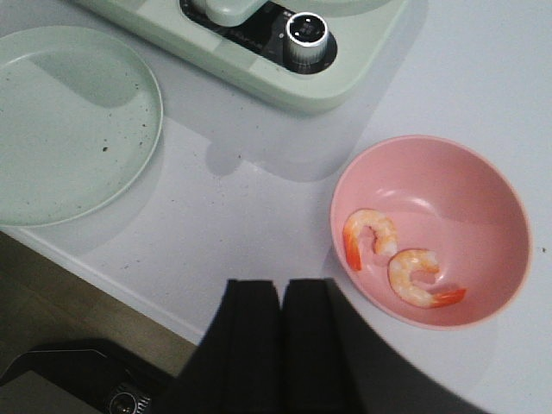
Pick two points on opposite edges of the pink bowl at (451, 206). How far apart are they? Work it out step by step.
Actual size ≈ 13.2 cm
Edge pixels: (356, 157), (505, 306)
Size in pixels = sqrt((505 - 356)^2 + (306 - 157)^2) = 211 px
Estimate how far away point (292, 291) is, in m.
0.104
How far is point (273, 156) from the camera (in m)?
0.357
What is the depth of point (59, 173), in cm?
34.0
